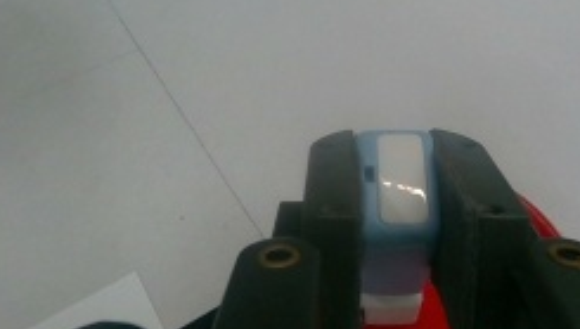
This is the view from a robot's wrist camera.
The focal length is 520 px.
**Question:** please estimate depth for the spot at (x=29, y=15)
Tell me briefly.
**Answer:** Somewhere near 23.6 centimeters.

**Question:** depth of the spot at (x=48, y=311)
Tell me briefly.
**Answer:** Estimated at 15.8 centimeters.

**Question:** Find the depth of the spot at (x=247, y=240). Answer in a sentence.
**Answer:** The spot at (x=247, y=240) sits about 16.5 centimeters away.

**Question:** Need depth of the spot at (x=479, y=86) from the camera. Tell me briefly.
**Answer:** 19.3 centimeters, roughly.

